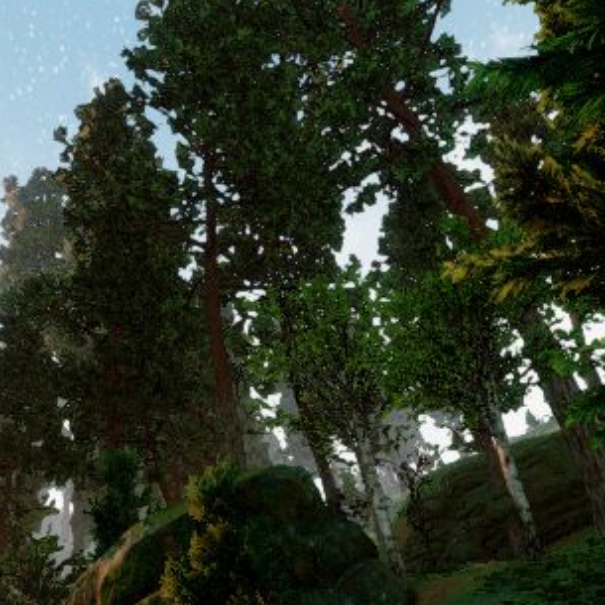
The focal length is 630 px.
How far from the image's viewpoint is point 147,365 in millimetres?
32296

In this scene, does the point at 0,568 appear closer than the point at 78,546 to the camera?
Yes

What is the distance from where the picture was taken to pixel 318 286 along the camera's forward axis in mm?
33484

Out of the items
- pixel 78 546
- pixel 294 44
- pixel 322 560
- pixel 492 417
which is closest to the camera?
pixel 322 560

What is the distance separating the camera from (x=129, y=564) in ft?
46.1

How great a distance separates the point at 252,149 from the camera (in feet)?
113

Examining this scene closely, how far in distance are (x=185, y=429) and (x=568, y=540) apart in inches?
969

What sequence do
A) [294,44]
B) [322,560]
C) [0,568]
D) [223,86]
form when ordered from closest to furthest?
[322,560]
[0,568]
[223,86]
[294,44]

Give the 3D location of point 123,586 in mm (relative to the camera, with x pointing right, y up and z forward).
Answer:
(-4204, -6691, 13944)

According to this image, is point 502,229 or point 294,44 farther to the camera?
point 294,44

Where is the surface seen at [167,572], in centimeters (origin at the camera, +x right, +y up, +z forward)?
(-160, -319, 710)

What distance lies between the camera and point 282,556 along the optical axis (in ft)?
47.4

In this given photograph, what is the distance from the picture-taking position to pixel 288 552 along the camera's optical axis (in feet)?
48.3

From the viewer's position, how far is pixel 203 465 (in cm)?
6343

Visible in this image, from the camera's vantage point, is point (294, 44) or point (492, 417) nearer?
point (492, 417)

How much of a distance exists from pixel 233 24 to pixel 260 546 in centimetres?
3867

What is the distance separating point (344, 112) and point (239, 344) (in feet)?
53.0

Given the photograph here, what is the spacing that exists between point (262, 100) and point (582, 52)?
110 ft

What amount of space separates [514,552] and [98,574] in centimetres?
3196

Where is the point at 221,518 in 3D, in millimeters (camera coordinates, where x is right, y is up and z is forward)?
(-957, -2499, 7083)

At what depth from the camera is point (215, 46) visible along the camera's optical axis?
37468 mm

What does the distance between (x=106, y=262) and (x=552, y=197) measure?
33461 mm

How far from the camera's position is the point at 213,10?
127ft
